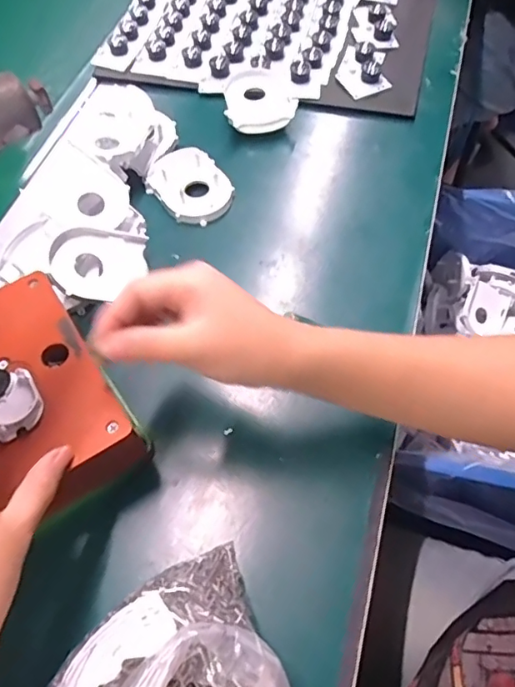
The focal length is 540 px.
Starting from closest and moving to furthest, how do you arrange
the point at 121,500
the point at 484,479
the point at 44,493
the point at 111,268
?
the point at 44,493 → the point at 121,500 → the point at 111,268 → the point at 484,479

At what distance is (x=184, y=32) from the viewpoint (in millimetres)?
618

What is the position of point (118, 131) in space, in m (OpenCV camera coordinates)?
(-0.131, -0.201, 0.509)

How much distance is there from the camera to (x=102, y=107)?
567mm

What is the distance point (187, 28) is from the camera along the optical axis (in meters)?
0.621

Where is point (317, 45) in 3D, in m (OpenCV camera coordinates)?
(0.067, -0.328, 0.592)

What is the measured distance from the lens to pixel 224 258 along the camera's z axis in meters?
0.475

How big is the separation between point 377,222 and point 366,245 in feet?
0.103

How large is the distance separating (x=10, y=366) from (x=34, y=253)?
0.446ft

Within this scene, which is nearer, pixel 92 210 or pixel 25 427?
pixel 25 427

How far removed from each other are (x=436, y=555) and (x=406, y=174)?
373 millimetres

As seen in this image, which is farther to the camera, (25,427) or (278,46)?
(278,46)

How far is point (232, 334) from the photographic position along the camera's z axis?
0.950 ft

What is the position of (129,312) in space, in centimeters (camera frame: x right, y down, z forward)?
(-7.2, -1.8, 30.3)

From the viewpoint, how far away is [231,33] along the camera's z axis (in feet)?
2.002

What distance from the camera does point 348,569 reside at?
0.355 meters

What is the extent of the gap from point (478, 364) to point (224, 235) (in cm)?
25.2

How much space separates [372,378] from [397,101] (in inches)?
14.61

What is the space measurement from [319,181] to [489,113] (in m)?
0.563

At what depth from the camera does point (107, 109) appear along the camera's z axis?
1.845 ft

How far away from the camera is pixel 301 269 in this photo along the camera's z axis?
1.514ft

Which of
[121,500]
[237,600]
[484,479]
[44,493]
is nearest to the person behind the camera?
[44,493]

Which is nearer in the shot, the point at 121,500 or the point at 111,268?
the point at 121,500
